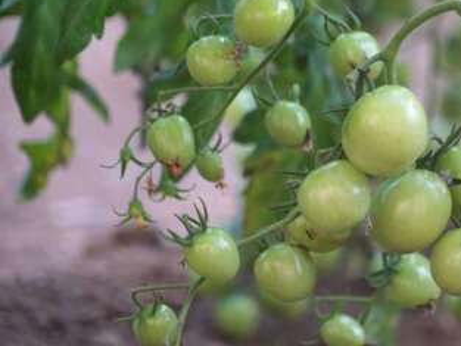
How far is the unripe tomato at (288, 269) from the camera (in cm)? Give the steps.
Edge pixels: (253, 272), (315, 272)
Actual size ≈ 2.1 cm
Size in the image = 315 - 253 = 62 px
Focal length ≈ 2540 px
Depth = focal length · actual size / size in the image = 2540 · 2.1 / 62 = 86.0 cm
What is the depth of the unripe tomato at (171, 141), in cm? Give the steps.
Edge pixels: (175, 113), (175, 176)
Actual size ≈ 2.2 cm
Size in the image = 176 - 113 = 63 px
Depth = focal length · actual size / size in the image = 2540 · 2.2 / 63 = 88.7 cm
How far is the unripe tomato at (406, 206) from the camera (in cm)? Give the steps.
Edge pixels: (411, 170), (411, 252)
Actual size ≈ 2.7 cm
Size in the image = 252 - 170 = 82 px
Depth = focal length · actual size / size in the image = 2540 · 2.7 / 82 = 83.6 cm
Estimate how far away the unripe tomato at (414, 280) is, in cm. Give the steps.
Edge pixels: (414, 252), (414, 308)
Actual size ≈ 2.0 cm
Size in the image = 308 - 252 = 56 px
Depth = focal length · actual size / size in the image = 2540 · 2.0 / 56 = 90.7 cm
